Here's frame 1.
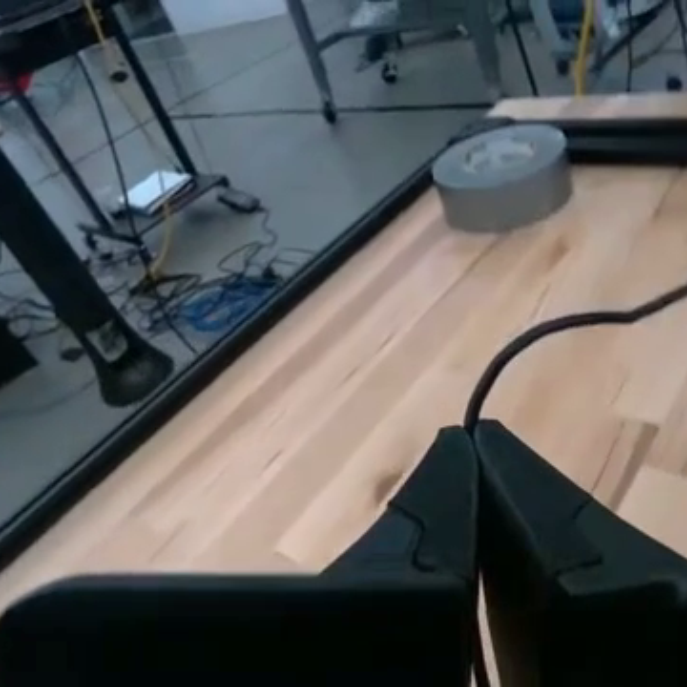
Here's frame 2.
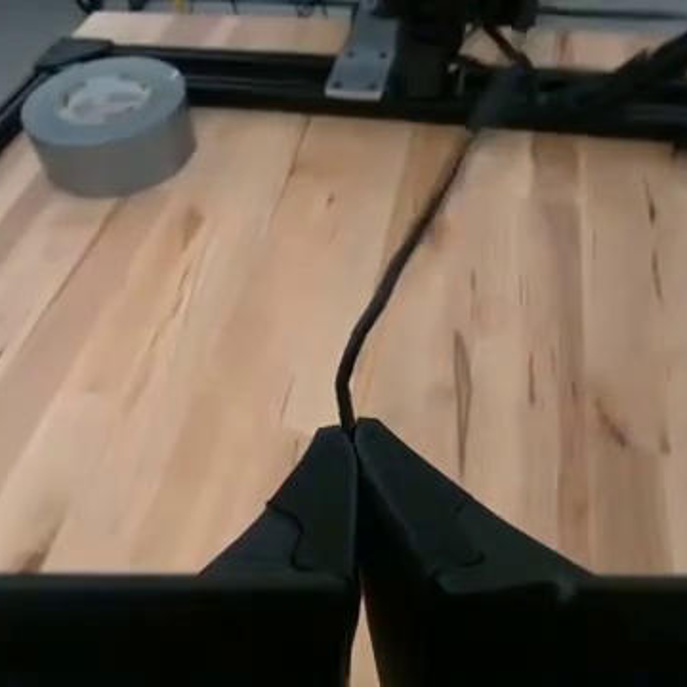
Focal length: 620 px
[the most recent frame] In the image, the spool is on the left.
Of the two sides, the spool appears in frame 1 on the right.
